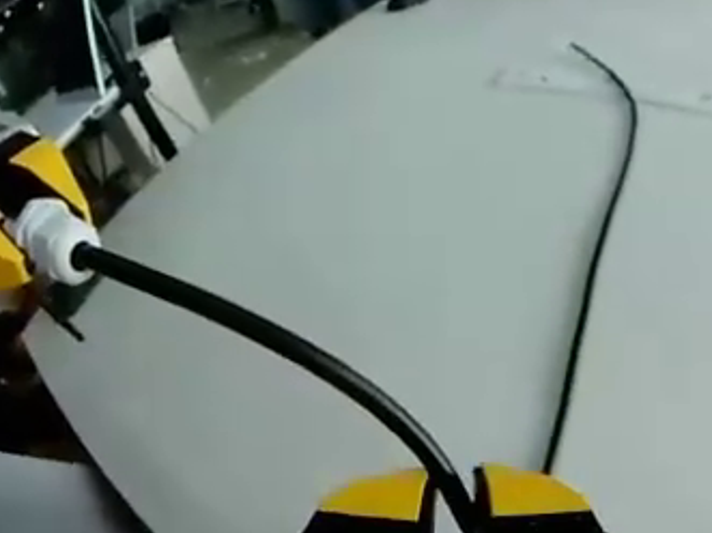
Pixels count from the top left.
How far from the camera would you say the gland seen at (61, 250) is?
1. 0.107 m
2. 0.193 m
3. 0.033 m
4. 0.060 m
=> 1. 0.107 m
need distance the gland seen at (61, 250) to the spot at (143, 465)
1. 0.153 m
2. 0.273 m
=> 2. 0.273 m
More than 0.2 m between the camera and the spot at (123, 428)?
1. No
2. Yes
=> 2. Yes
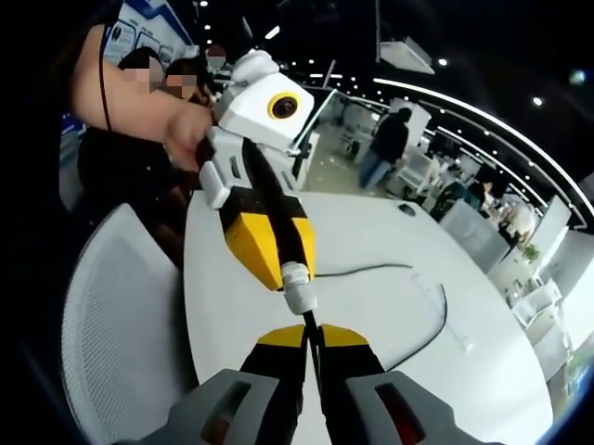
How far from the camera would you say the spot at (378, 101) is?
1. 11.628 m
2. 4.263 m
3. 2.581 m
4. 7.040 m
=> 2. 4.263 m
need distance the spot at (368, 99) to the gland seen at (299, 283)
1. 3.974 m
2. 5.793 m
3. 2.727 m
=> 2. 5.793 m
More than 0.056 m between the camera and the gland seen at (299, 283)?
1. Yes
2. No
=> 1. Yes
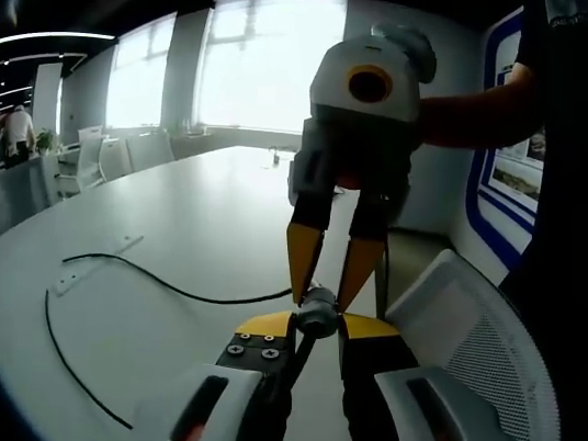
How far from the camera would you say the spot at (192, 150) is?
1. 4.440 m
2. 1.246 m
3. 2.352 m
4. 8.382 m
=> 3. 2.352 m
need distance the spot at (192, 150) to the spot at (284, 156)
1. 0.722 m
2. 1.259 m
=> 2. 1.259 m
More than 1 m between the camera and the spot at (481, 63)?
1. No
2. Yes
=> 2. Yes
